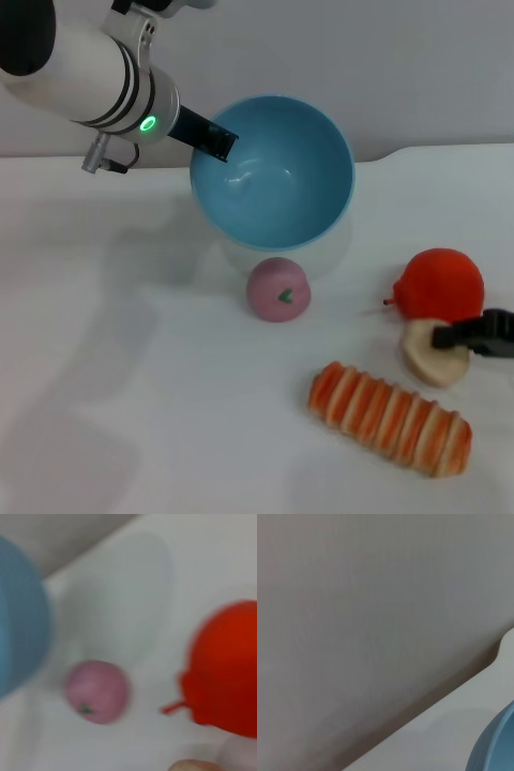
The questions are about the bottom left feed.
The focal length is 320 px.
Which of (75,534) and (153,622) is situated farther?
(75,534)

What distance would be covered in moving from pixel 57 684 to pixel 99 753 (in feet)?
0.414

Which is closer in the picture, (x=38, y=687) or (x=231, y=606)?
(x=231, y=606)

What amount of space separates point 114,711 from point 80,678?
0.045 meters

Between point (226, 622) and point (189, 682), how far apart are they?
0.049m

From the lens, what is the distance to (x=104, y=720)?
12.29 inches

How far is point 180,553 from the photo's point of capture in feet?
1.068

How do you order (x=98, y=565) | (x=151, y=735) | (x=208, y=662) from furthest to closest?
(x=98, y=565) → (x=151, y=735) → (x=208, y=662)

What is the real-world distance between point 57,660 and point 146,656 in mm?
166

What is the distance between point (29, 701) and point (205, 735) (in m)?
0.293

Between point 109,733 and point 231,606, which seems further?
point 109,733

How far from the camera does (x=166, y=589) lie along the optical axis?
325 millimetres

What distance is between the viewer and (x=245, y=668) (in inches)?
7.33

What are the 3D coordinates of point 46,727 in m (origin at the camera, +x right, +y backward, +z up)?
(-0.104, -0.416, -0.108)

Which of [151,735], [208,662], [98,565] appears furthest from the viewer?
[98,565]

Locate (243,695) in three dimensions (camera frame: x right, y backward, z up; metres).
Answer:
(0.067, -0.188, -0.031)

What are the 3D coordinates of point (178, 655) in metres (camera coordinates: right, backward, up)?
(0.045, -0.293, -0.012)

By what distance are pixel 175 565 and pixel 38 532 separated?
0.732 feet

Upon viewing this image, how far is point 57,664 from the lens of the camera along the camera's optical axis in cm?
43.8

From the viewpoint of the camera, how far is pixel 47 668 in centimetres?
45.3

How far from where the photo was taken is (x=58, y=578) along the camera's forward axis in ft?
1.643

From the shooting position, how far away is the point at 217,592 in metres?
0.280

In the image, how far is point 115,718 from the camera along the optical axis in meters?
0.311
